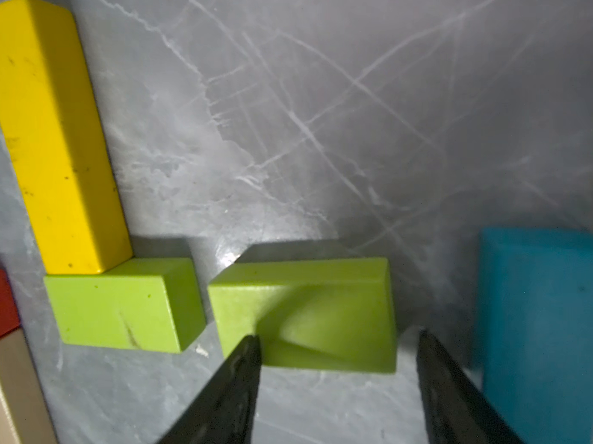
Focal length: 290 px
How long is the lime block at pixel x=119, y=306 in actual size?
6.4 centimeters
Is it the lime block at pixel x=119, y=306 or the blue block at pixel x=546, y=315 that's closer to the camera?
The blue block
